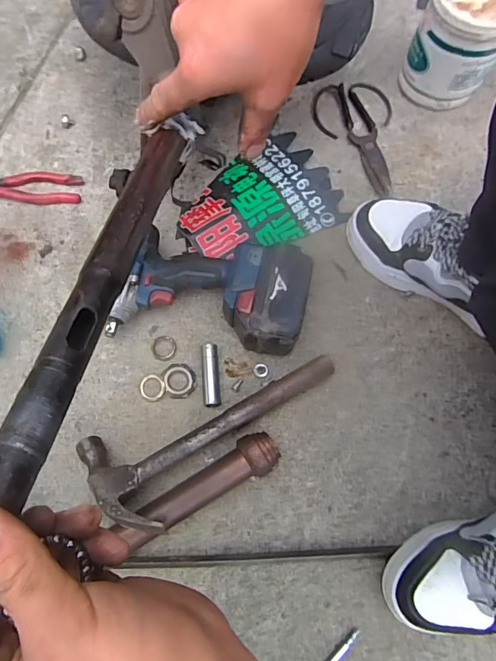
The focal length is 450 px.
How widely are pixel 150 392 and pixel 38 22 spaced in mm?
638

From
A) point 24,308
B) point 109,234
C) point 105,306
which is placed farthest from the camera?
point 24,308

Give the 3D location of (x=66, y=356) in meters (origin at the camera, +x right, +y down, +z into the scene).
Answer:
(-0.093, 0.014, 0.214)

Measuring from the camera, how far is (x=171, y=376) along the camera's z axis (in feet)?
1.819

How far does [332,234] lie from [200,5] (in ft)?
1.271

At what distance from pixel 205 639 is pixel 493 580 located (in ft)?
1.290

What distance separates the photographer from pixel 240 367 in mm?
571

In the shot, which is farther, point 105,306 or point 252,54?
point 252,54

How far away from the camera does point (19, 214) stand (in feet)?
2.021

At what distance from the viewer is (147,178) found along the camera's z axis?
32.8cm

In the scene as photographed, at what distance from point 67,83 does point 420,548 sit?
795 millimetres

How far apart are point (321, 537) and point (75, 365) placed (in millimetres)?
401

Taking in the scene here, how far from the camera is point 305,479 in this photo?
52.7cm

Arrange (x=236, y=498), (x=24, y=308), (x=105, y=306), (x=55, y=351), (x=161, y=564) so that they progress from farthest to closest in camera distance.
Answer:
1. (x=24, y=308)
2. (x=236, y=498)
3. (x=161, y=564)
4. (x=105, y=306)
5. (x=55, y=351)

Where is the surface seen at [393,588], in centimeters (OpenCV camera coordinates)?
(14.4, 26.6, 45.4)

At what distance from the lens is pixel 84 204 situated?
2.067 ft

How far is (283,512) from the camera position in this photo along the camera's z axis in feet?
1.674

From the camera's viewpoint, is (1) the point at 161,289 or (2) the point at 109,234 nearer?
(2) the point at 109,234

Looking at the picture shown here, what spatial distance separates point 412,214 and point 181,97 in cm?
37.7

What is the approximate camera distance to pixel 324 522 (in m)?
0.511

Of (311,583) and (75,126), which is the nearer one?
(311,583)

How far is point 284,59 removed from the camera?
30.4 cm

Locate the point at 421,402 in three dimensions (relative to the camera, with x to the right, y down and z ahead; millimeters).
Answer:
(203, 93, 573)
